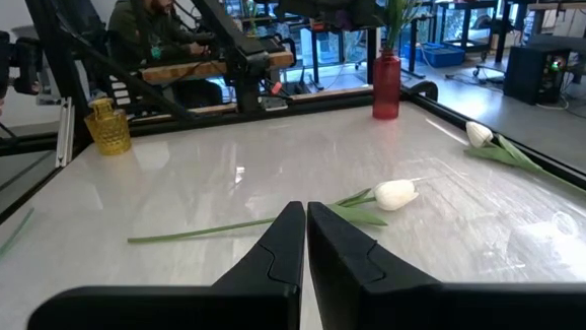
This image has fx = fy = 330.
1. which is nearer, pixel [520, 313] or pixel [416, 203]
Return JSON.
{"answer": "pixel [520, 313]"}
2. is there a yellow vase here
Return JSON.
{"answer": true}
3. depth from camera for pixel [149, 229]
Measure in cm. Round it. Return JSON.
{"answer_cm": 39}
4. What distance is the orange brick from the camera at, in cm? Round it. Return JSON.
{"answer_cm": null}
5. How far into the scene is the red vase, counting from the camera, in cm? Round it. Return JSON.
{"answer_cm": 65}
